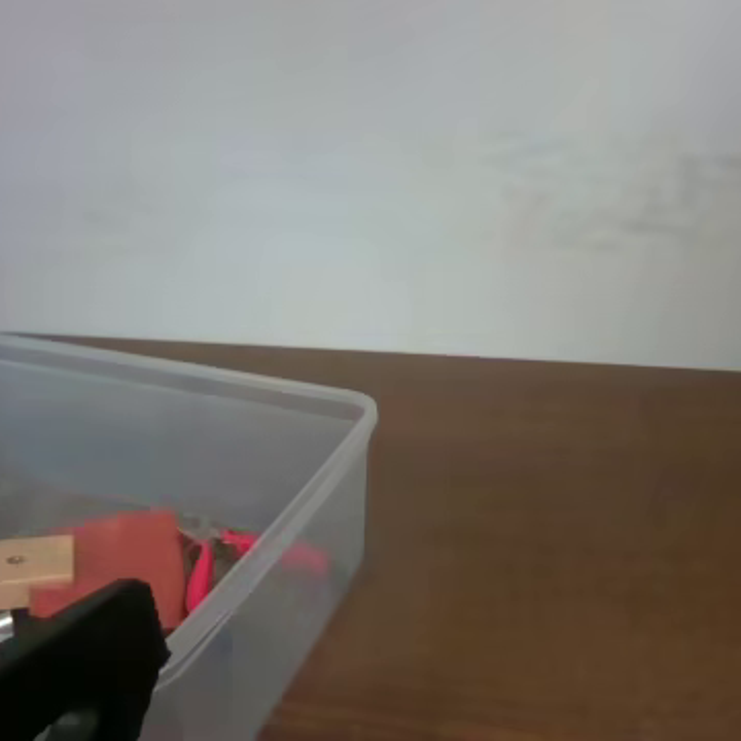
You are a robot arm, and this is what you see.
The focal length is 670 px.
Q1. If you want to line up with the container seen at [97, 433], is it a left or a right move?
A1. left

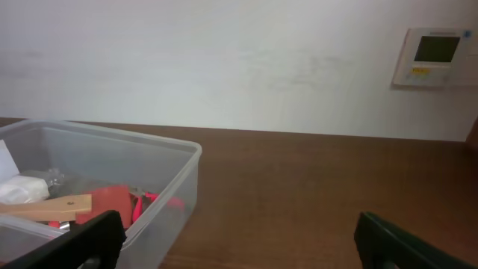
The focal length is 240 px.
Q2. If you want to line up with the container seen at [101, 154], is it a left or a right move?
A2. left

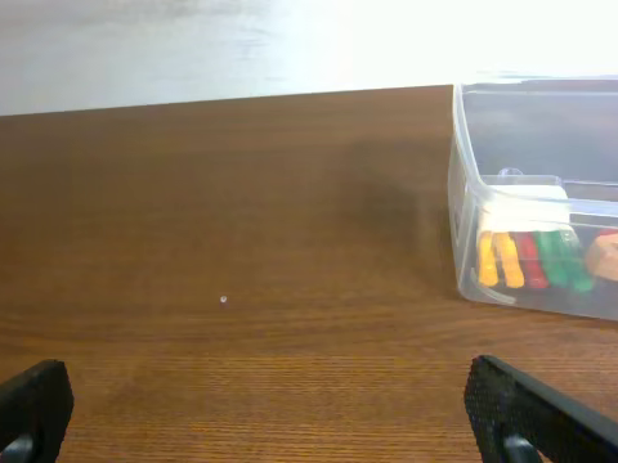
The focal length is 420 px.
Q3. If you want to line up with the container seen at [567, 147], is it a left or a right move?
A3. right

